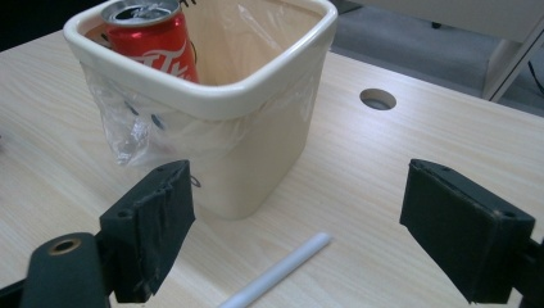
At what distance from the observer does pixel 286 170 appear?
0.287 metres

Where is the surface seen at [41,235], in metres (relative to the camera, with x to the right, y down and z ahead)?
(-0.203, 0.072, 0.244)

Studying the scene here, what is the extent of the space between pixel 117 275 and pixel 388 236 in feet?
0.781

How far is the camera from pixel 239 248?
0.241 meters

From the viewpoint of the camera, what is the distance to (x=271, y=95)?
16.8 cm

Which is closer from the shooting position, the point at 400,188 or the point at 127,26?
the point at 127,26

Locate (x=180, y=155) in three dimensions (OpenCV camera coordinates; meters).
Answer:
(-0.062, 0.001, 0.190)

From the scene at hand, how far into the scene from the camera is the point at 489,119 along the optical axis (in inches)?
14.27

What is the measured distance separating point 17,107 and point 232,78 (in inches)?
11.13

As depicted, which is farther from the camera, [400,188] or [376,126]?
[376,126]

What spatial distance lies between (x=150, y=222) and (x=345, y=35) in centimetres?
207.1

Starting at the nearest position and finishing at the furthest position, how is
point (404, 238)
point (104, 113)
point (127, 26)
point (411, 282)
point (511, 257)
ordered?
point (511, 257), point (127, 26), point (104, 113), point (411, 282), point (404, 238)

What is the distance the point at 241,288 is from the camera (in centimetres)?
22.0

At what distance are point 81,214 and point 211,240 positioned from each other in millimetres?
126

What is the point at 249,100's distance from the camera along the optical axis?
0.501 feet

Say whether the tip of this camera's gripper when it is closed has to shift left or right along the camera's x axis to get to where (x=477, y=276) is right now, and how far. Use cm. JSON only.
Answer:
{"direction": "right", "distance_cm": 4.1}

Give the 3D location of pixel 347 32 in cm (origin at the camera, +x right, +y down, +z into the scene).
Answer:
(52.2, -83.7, 192.0)

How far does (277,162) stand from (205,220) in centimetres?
8.6

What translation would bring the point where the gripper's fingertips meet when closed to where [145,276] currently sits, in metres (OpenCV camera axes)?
(-0.039, 0.023, -0.046)

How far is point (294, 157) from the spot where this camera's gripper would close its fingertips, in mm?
180

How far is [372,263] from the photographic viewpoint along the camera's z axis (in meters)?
0.234

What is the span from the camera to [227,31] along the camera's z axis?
0.972 ft

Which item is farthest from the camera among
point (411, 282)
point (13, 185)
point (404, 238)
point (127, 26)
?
point (13, 185)

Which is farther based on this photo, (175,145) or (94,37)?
(94,37)

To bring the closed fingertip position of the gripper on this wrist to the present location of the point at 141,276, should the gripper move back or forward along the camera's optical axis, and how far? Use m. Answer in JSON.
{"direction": "back", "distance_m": 0.047}

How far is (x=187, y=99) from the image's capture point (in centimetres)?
14.8

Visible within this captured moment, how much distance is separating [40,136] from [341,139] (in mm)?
352
